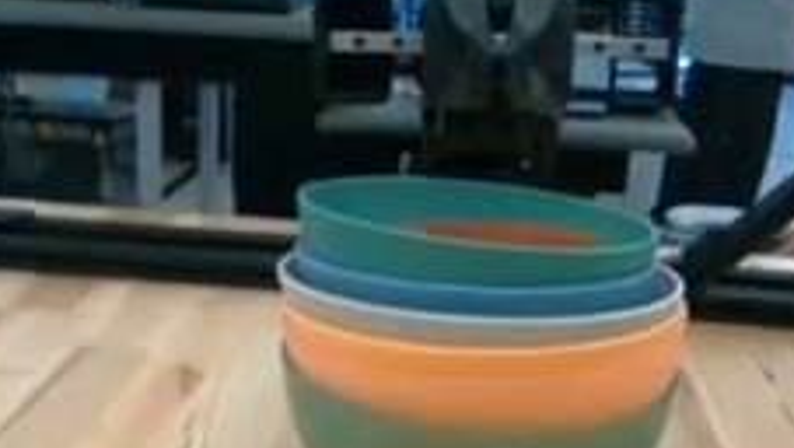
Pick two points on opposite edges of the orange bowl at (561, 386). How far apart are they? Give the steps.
Real size ~ 14.9 cm
Opposite edges: (298, 364), (675, 371)
Apparent size = sqrt((675 - 298)**2 + (371 - 364)**2) = 377 px
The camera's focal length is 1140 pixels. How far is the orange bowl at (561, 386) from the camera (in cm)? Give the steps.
Depth = focal length * real size / apparent size = 1140 * 14.9 / 377 = 45.1 cm
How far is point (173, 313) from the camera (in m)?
0.712
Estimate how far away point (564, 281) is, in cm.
41.5
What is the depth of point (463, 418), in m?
0.416
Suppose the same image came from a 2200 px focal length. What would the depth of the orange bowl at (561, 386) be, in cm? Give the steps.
Depth = focal length * real size / apparent size = 2200 * 14.9 / 377 = 86.9 cm
